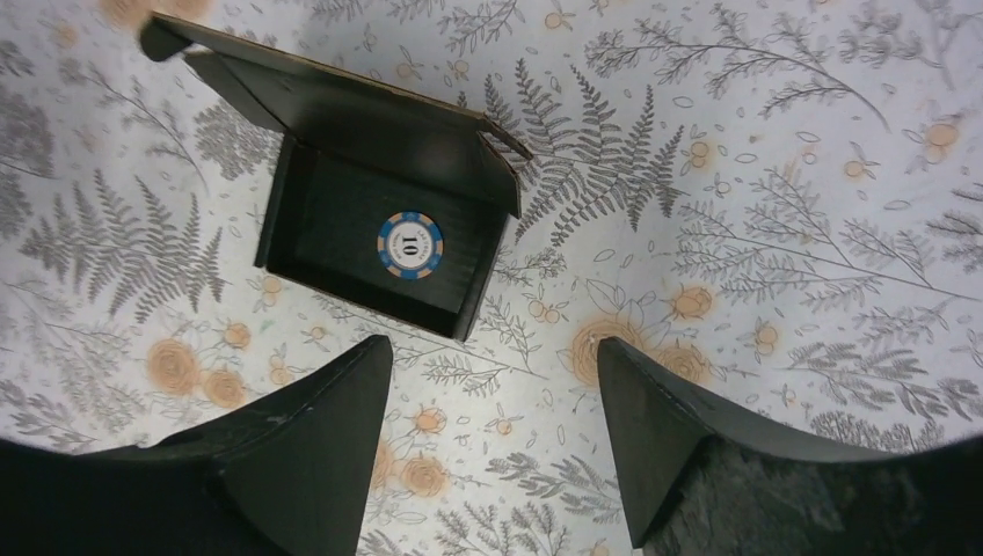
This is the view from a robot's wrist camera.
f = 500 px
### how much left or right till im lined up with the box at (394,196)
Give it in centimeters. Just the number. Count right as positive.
-5.9

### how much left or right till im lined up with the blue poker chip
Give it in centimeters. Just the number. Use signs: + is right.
-4.9

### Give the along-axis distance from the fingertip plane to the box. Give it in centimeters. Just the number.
14.8

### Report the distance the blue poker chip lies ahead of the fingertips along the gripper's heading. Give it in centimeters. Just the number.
12.7

